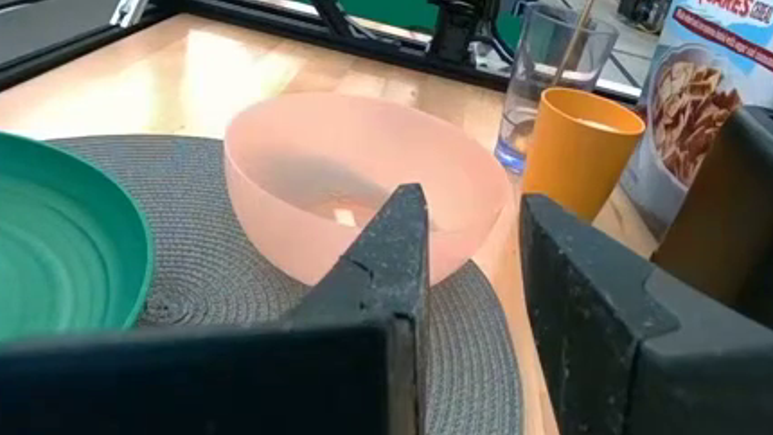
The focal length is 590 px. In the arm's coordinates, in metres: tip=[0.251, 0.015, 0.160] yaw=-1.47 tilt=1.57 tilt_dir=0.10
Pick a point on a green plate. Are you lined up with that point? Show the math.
Green plate: pixel (8, 243)
Going straight down, the gripper lands: below the picture
Error right in the picture ≈ -0.199 m
Error up in the picture ≈ 0.165 m
Picture right, in the arm's axes = (cos(yaw), sin(yaw)) = (cos(-1.47), sin(-1.47)) = (0.101, -0.995)
Picture up, in the arm's axes = (-sin(yaw), cos(yaw)) = (0.995, 0.101)
Move = error right × picture right + error up × picture up = -0.199 × (0.101, -0.995) + 0.165 × (0.995, 0.101) = (0.144, 0.215) m
Goal = tip + move = (0.251, 0.015) + (0.144, 0.215) = (0.395, 0.230) m
Length of the move = √(0.144² + 0.215²) = 0.259 m
Lined up (within 0.02 m)? 0.259 ≥ 0.02, so no
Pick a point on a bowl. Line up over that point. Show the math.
Bowl: pixel (322, 148)
Going straight down, the gripper lands: below the picture
Error right in the picture ≈ -0.063 m
Error up in the picture ≈ 0.296 m
Picture right, in the arm's axes = (cos(yaw), sin(yaw)) = (cos(-1.47), sin(-1.47)) = (0.101, -0.995)
Picture up, in the arm's axes = (-sin(yaw), cos(yaw)) = (0.995, 0.101)
Move = error right × picture right + error up × picture up = -0.063 × (0.101, -0.995) + 0.296 × (0.995, 0.101) = (0.288, 0.093) m
Goal = tip + move = (0.251, 0.015) + (0.288, 0.093) = (0.539, 0.108) m
Length of the move = √(0.288² + 0.093²) = 0.303 m
Already lined up (within 0.02 m)? 0.303 ≥ 0.02, so no
